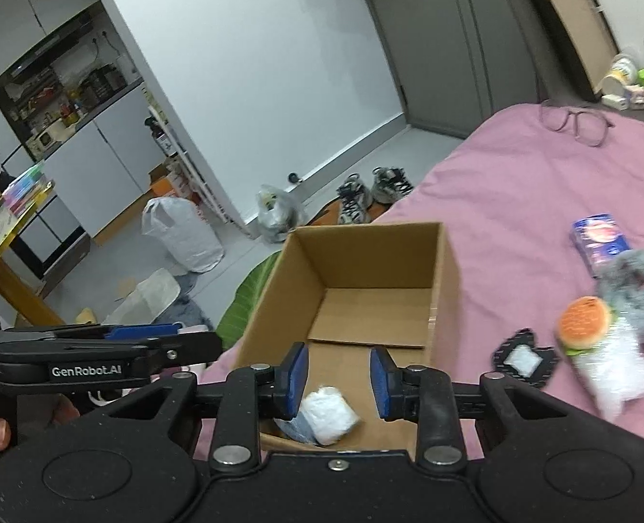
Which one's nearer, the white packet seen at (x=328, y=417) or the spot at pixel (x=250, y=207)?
white packet seen at (x=328, y=417)
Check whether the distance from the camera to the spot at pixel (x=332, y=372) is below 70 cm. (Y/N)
Y
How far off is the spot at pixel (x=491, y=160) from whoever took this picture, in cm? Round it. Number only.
45
